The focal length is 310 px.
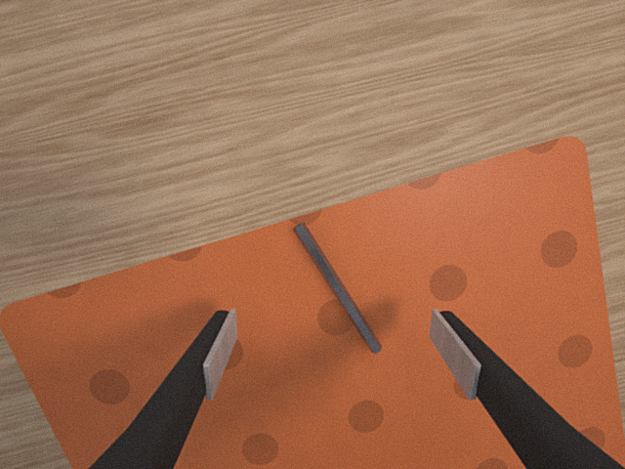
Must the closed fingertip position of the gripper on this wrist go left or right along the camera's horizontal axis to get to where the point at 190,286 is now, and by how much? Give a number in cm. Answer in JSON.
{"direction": "left", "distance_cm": 6.6}

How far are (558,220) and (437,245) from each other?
6.0 centimetres

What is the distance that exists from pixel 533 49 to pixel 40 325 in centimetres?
25.6

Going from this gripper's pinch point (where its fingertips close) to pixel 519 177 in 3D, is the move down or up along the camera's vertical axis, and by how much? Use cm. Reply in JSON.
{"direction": "up", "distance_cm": 6.3}

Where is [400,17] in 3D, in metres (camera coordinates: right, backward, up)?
(0.038, -0.134, 0.092)

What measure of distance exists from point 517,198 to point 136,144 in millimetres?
175

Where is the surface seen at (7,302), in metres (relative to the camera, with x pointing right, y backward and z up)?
(-0.139, -0.143, -0.031)

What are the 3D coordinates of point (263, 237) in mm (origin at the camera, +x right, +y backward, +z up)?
(-23, -145, -2)

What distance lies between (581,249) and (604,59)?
0.088 metres

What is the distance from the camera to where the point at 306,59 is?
0.440 feet

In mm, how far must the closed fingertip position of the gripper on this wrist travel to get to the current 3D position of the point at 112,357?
108

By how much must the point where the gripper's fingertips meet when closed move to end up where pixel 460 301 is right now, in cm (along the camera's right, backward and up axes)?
(6.5, -2.7, 0.3)

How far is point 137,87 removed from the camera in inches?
5.19

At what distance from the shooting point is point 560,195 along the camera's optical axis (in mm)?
151

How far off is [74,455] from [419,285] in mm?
191

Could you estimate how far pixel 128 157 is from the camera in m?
0.136

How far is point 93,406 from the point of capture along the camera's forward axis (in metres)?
0.154

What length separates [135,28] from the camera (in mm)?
128

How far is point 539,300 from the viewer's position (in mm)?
159

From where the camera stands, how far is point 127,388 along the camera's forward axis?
0.503 ft

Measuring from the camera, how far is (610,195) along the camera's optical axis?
0.501 feet

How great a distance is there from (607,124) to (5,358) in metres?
0.302
